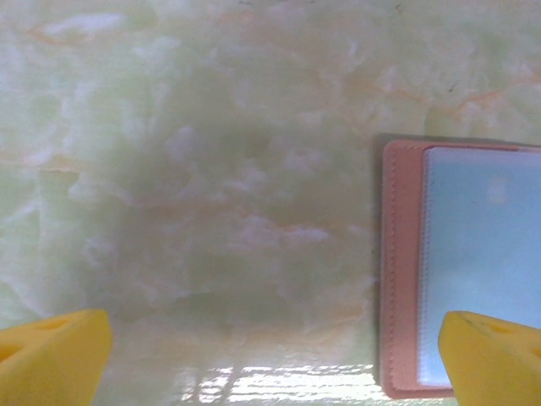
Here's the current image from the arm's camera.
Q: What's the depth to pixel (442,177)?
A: About 13.4 cm.
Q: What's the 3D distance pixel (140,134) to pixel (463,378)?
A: That's roughly 13.5 cm.
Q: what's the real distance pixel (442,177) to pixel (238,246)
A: The distance is about 8.8 cm.
